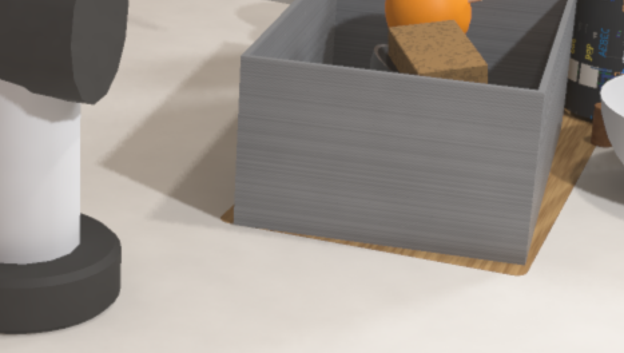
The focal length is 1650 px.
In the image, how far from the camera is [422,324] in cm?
100.0

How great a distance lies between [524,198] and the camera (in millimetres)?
1075

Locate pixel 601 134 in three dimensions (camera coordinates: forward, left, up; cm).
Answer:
(131.8, -23.2, 3.4)

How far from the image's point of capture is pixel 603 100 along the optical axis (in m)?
1.203

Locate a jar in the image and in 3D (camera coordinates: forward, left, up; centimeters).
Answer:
(619,19), at (133.5, -24.9, 12.7)

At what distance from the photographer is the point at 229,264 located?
1067mm

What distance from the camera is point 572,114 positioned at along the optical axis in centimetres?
138.7

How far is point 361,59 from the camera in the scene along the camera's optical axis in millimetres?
1380

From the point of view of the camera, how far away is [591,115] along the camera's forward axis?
53.92 inches

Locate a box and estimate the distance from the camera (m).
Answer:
[436,52], 1.170 m

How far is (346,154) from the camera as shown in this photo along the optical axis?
1.092 meters

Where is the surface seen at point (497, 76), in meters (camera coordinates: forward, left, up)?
(1.359, -0.153, 0.082)
